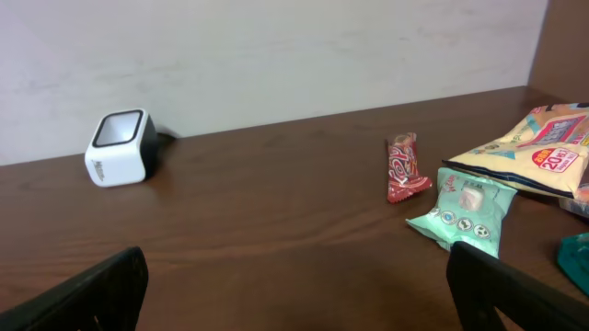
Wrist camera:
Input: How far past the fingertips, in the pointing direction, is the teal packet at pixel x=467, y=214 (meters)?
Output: 0.175 m.
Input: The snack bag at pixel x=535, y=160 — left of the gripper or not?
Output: No.
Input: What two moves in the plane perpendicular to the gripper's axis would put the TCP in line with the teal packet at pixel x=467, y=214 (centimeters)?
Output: Right: 17.2 cm, then down: 9.6 cm.
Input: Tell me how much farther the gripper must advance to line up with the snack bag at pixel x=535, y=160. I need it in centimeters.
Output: 23.3 cm.
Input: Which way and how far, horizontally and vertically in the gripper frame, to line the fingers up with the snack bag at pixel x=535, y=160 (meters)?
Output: Right: 0.270 m, then down: 0.062 m.
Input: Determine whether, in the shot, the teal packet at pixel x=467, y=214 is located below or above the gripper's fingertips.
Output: Above.
